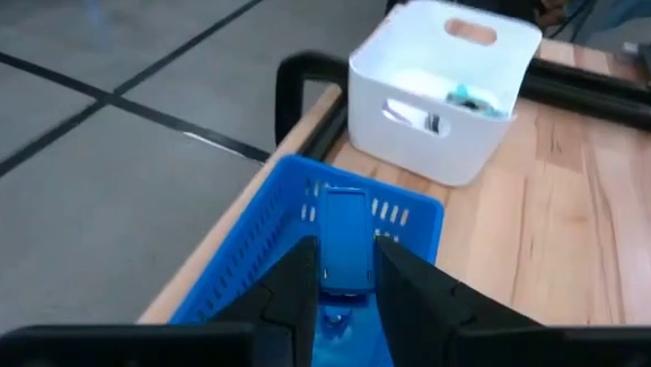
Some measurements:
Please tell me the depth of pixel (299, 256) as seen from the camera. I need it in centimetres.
8.8 centimetres

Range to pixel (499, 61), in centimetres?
39.8 centimetres

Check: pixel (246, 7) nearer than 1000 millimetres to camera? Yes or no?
no

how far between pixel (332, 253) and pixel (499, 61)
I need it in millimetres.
379 millimetres

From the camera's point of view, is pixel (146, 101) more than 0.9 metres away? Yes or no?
yes

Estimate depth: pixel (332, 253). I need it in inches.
4.1 inches

